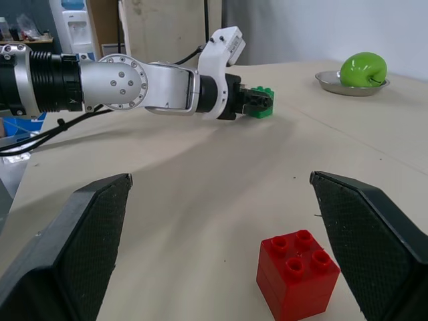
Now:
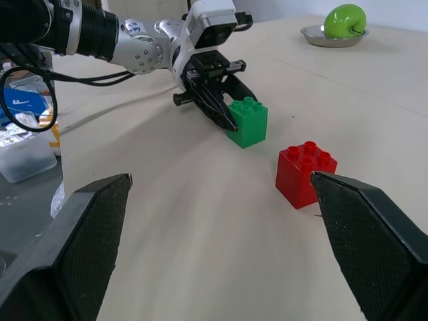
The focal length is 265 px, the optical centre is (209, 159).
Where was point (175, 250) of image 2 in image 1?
out of view
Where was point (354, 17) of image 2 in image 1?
[374, 66]
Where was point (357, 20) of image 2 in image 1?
[377, 69]
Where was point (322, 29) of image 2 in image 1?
[338, 76]
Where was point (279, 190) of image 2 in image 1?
[260, 290]
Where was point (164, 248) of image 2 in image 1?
out of view
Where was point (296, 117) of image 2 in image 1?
[298, 178]
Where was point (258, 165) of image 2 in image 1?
[240, 243]
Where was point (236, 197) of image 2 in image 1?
[201, 291]
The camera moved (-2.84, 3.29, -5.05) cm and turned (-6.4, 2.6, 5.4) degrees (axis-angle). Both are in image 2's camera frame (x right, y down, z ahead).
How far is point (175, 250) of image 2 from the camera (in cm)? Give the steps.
In image 1: out of view, so can't triangulate
Depth ≈ 18.7 cm
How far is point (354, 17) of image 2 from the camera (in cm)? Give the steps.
In image 1: (374, 66)
Lens distortion: small
With the camera's turn undone = (374, 66) rotated by (6.4, -2.6, -5.4) degrees = (354, 19)
Disparity in y = 19 − 17 = 2 px, too small to triangulate
Depth ≈ 53.1 cm
